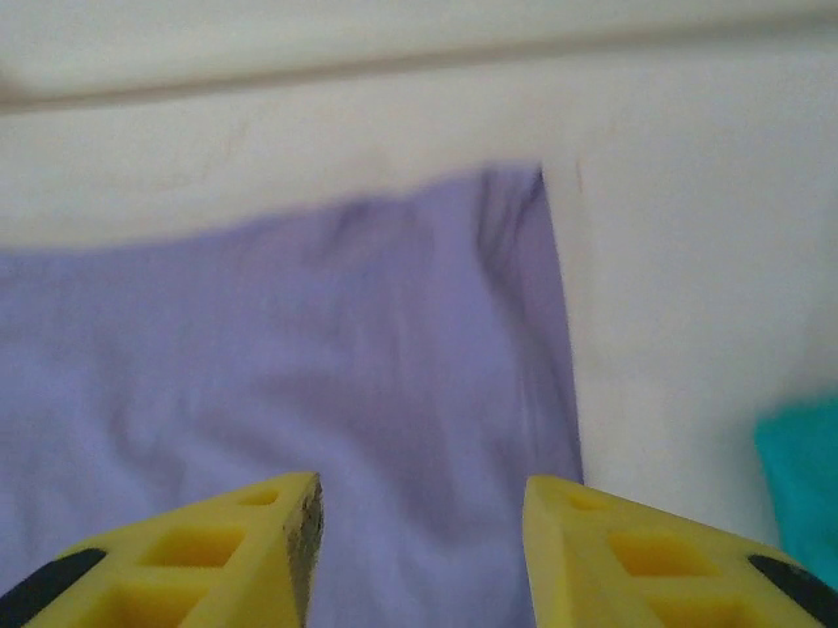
How far does the hand need to go straight ahead to be even with the purple cloth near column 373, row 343? Tell me briefly. 17.2 cm in the pointing direction.
which way to nudge the arm for the purple cloth, left or right
Tell me briefly. Left, I think.
right of the claw: the fabric near column 799, row 438? yes
Along the approach direction, how far must the gripper still advance to reach the fabric near column 799, row 438? Tell me briefly. Still 9.0 cm.
